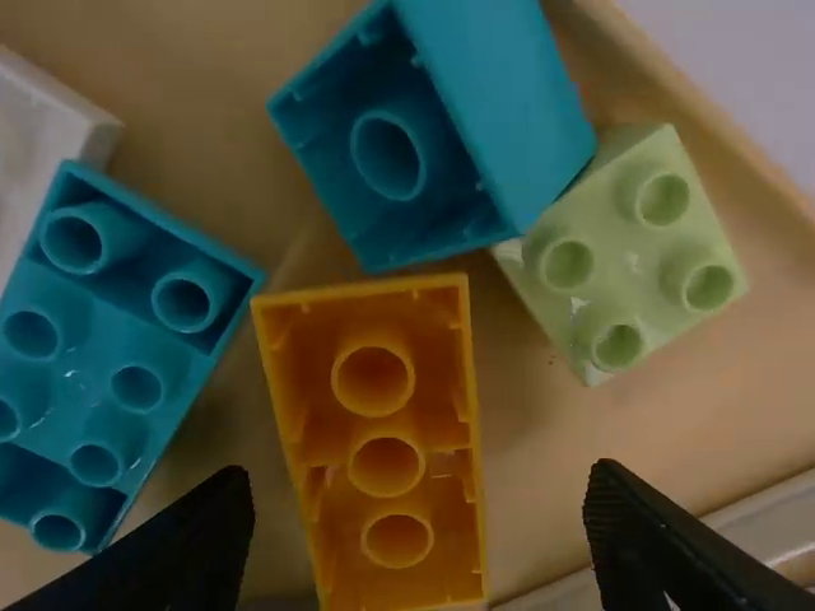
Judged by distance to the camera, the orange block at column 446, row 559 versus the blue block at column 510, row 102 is farther.
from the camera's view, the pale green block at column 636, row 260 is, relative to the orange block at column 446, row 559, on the right.
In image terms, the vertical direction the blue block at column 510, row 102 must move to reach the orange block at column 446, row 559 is down.
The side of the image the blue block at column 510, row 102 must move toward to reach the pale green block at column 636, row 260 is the right.
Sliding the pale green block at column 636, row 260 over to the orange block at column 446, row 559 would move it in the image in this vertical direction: down.
